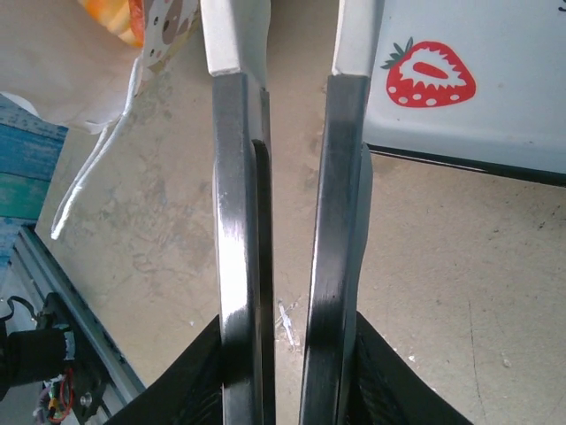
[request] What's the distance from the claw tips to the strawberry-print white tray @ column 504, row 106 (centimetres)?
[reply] Around 18.9 centimetres, I'd say.
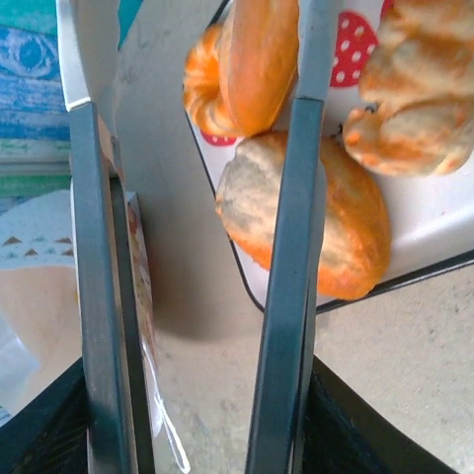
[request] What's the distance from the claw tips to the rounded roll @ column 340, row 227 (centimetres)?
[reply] Around 14.9 centimetres, I'd say.
